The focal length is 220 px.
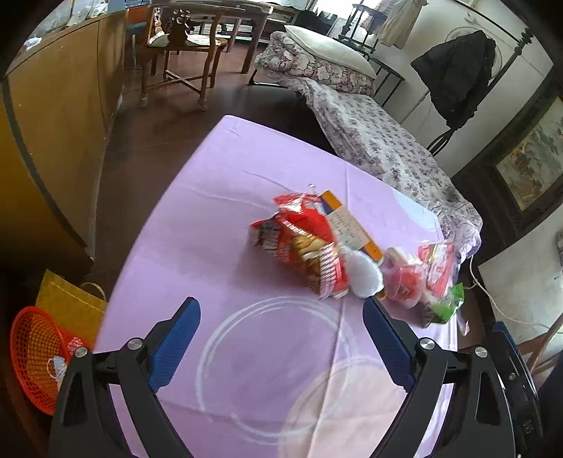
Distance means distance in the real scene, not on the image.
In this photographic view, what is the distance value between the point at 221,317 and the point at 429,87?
49.18 inches

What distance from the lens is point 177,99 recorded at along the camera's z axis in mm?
1067

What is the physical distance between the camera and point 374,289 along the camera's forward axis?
184 mm

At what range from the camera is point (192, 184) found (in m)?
0.229

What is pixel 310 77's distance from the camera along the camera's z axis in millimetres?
998

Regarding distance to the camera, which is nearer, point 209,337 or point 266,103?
point 209,337

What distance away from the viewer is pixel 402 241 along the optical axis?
1.010ft

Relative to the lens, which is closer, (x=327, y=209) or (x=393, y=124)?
(x=327, y=209)

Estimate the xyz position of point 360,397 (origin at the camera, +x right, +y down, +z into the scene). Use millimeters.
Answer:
(82, 165, 174)

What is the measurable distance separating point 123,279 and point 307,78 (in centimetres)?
128.1

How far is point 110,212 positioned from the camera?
639mm

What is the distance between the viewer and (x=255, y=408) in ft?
0.472

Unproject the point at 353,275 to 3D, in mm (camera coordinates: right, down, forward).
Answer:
(66, 33, 193)

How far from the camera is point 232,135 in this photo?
0.953 feet

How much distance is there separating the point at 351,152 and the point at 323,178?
2.088 feet

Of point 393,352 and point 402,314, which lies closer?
point 393,352

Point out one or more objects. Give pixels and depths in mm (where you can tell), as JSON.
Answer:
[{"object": "red basket", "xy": [32, 356]}, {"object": "table", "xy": [218, 226], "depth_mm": 216}]

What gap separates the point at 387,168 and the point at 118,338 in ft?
2.942
